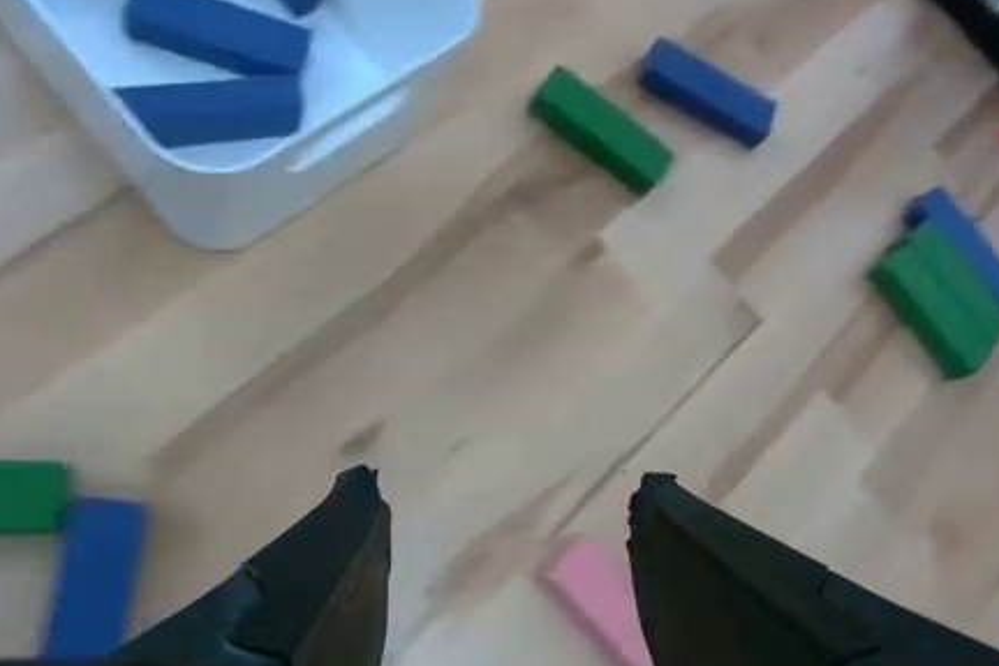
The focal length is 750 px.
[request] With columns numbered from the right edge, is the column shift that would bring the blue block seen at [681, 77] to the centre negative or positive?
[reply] Positive.
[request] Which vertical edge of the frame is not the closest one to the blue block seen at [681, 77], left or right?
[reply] Left.
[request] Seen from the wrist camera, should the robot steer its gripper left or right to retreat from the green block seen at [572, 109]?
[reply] Left.
